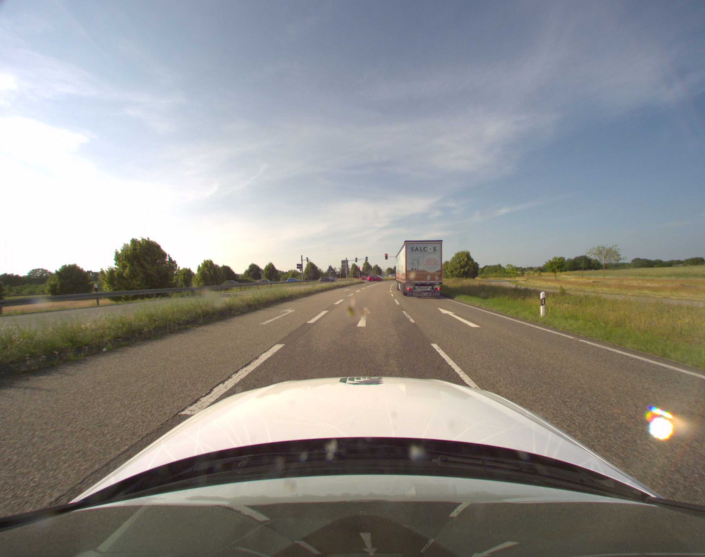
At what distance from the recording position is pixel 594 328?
6921mm

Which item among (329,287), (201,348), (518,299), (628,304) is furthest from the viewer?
(329,287)

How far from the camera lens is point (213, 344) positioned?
6.14 meters

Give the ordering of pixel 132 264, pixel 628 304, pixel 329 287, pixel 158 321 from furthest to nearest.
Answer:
1. pixel 329 287
2. pixel 132 264
3. pixel 628 304
4. pixel 158 321

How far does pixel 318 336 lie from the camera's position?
6.84 metres

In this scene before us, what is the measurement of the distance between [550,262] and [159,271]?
5270cm

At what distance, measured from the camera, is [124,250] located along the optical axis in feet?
74.3

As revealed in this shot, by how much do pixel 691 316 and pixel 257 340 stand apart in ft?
42.4

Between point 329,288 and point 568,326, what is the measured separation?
25.4m

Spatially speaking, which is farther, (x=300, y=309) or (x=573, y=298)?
(x=573, y=298)

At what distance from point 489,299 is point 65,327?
1717 cm

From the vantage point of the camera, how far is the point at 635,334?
6195 mm

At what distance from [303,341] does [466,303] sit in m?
11.0

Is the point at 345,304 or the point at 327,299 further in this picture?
the point at 327,299

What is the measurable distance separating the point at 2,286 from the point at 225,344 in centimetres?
9791

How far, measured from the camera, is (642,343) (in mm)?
5610

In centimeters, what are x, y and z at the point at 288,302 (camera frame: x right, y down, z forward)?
(-431, 156, 1653)

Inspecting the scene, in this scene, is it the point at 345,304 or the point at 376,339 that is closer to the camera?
the point at 376,339

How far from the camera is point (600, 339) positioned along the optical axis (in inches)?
248

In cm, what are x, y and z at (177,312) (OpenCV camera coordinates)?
(-598, 118, 877)

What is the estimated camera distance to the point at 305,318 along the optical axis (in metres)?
10.0

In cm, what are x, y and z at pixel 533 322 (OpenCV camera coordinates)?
(591, 149, 884)

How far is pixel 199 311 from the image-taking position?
948 cm
